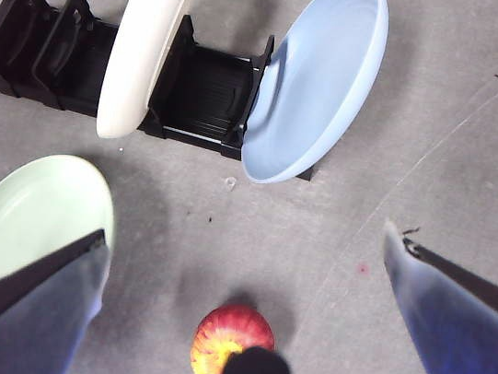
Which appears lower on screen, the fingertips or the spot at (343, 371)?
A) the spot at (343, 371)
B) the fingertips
A
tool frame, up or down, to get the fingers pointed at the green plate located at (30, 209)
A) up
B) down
B
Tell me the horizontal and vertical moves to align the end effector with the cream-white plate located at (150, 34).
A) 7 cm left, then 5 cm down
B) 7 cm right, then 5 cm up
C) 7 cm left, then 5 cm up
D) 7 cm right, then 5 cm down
C
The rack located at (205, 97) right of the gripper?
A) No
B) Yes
A
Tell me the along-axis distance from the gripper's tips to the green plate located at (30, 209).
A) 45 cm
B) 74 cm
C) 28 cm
C
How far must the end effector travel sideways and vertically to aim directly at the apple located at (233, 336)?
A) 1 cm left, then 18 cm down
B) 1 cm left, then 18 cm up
A
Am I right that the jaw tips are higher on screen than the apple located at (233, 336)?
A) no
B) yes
B
